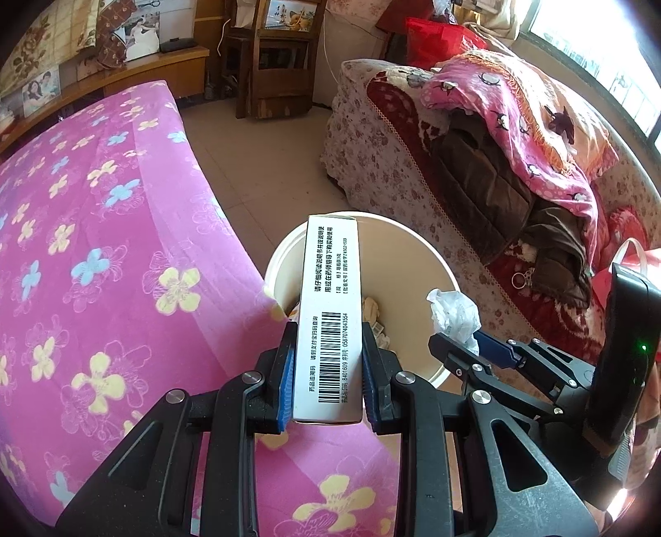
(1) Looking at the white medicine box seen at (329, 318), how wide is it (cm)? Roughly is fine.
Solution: 3 centimetres
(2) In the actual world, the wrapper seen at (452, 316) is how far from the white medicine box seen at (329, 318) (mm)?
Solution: 112 millimetres
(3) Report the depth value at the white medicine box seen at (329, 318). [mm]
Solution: 105 millimetres
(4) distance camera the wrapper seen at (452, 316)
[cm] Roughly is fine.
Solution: 17 centimetres
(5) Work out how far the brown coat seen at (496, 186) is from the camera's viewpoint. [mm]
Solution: 413 millimetres
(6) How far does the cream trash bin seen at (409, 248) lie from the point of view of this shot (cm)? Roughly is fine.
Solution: 37 centimetres
